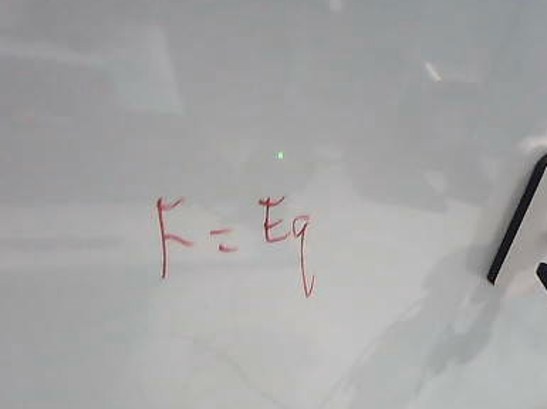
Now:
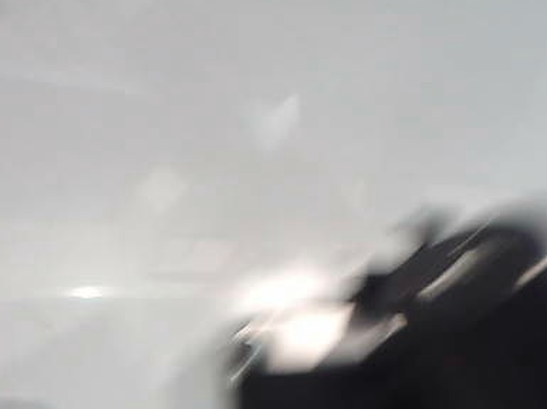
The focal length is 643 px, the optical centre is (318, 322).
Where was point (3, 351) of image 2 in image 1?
out of view
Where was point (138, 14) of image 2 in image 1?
out of view
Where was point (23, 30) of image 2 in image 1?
out of view
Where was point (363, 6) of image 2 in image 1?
out of view
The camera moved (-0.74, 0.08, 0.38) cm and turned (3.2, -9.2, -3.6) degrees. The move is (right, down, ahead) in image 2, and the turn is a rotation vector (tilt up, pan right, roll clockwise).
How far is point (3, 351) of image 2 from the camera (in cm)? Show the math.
Same point in image 1: out of view, so can't triangulate
Estimated depth: about 30.8 cm
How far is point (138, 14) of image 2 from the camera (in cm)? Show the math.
Same point in image 1: out of view, so can't triangulate
Estimated depth: about 27.1 cm
